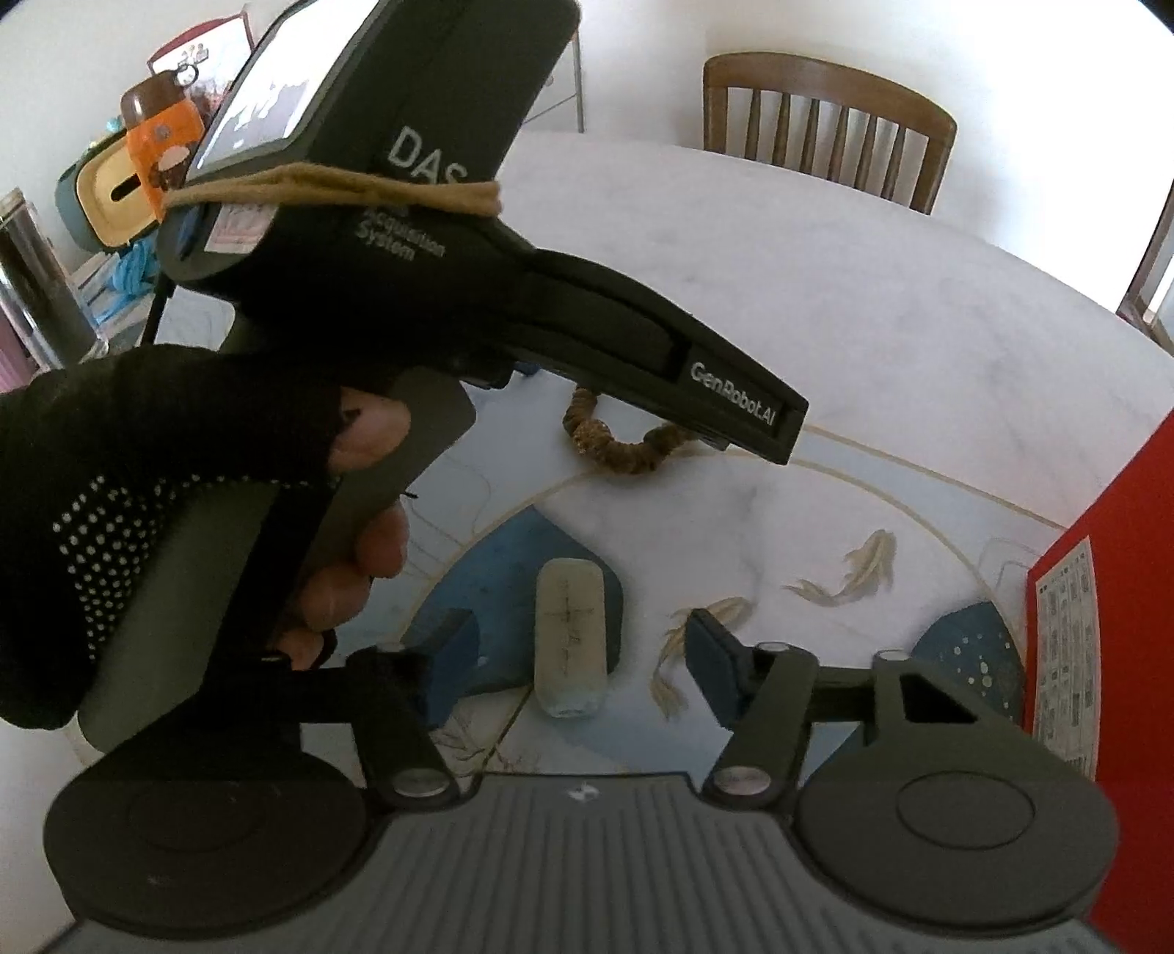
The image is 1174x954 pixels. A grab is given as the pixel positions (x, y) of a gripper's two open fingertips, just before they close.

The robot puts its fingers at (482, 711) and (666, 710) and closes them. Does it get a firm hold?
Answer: No

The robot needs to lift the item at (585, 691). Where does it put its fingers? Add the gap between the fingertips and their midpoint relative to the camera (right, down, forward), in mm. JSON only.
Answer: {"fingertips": [[570, 529], [579, 771]], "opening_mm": 88, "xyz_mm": [-2, 51, 181]}

